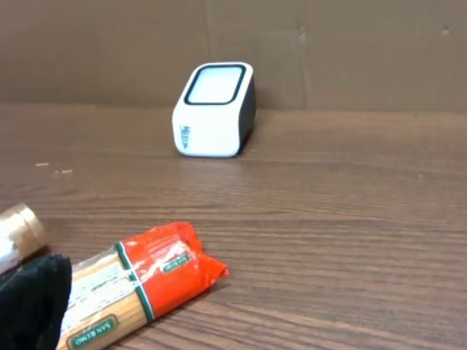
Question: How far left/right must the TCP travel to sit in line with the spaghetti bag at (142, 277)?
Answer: left: 10 centimeters

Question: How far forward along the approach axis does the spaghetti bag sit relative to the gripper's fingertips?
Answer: 17 centimeters

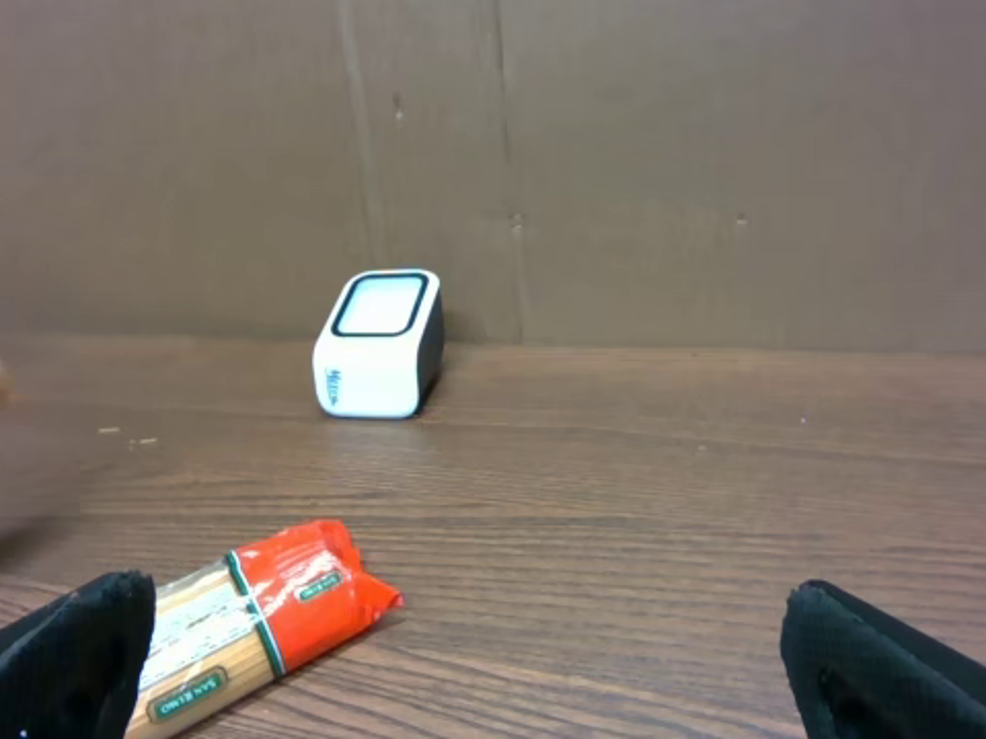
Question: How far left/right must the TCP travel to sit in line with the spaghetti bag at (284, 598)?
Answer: left: 9 centimeters

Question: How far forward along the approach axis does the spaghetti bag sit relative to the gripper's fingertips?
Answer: 17 centimeters

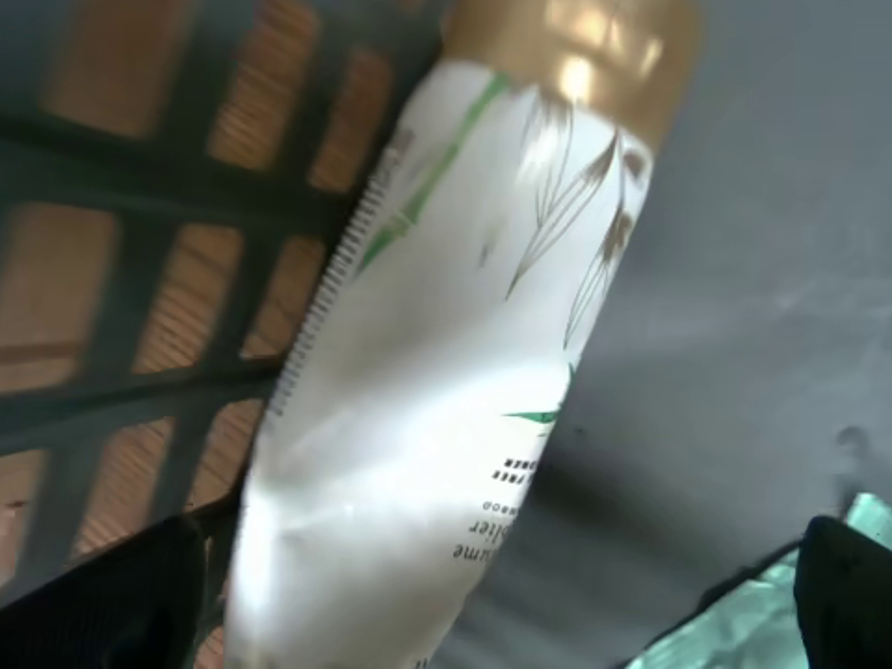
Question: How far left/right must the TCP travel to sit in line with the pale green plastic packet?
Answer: right: 6 centimeters

